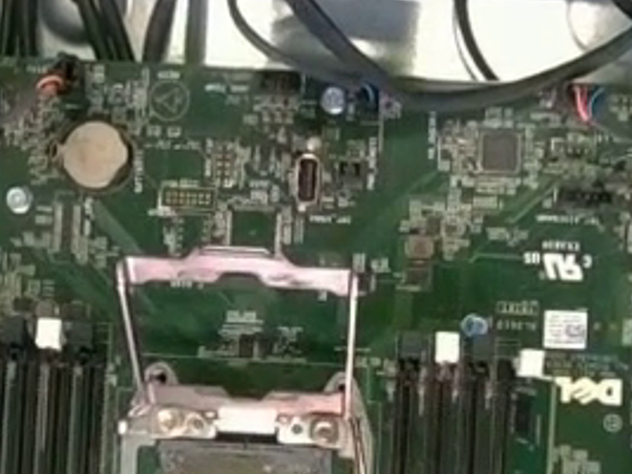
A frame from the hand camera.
How far does the green motherboard near (590, 190) lie from the point of view of this shot (centimetres)?

28.0 cm.

What distance separates the spot at (278, 98) from the camera (centimetres)?

29.1 cm.

Taking depth into account, what's the distance between the green motherboard near (590, 190) and the spot at (62, 460) (centimetres)?

17.7 cm.

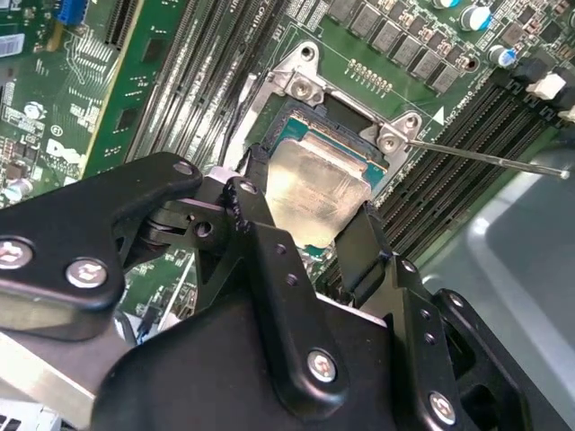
How far does the cpu near (314, 184) lie from the point of view of this shot (centimetres)?

14.1 cm.

What distance separates the spot at (496, 87) from the camera (centimetres)?

14.9 cm.

Taking depth into account, what's the distance between the cpu near (314, 184) and the spot at (223, 99) (centimetres)?

5.6 cm.

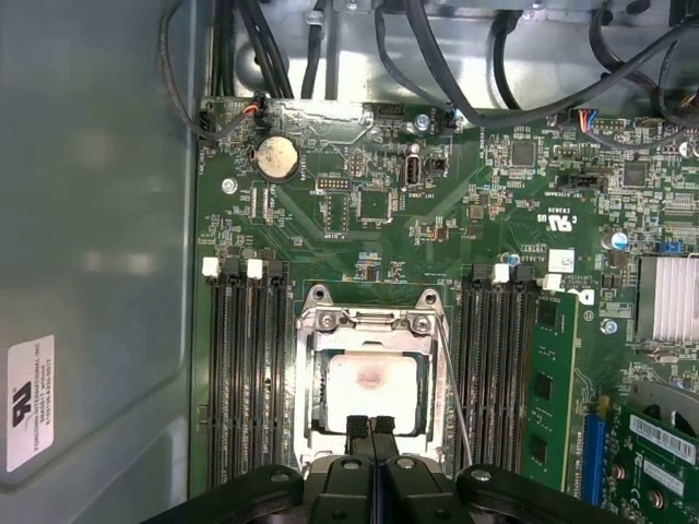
How far does the cpu cover near (371, 321) lie from the point of view of this shot (centimetres)?

21.1 cm.

What distance separates the spot at (324, 368) from the camera (centimetres)?

21.4 cm.

Taking depth into account, what's the distance between the spot at (465, 450) and the cpu cover near (371, 321) (centimetres)?

8.2 cm.

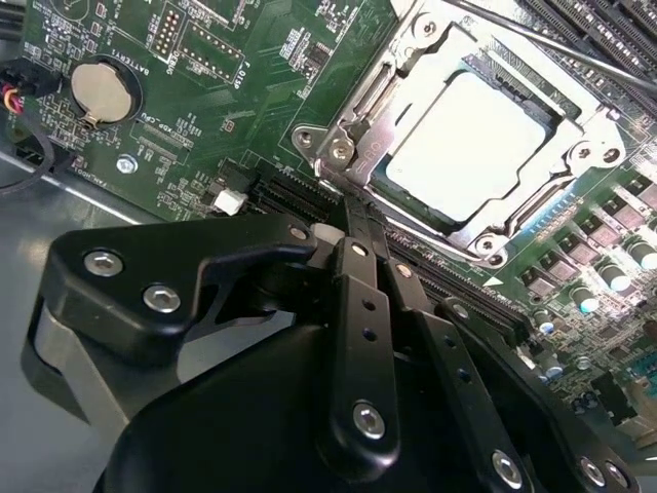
How far does the cpu cover near (354, 113) lie from the point of view of this shot (centimetres)?

13.4 cm.

What distance separates the spot at (76, 134) from the camera (centimetres)?

15.0 cm.

Taking depth into account, what's the distance between the cpu cover near (354, 113) and the spot at (100, 388) (centimetres)?

10.7 cm.

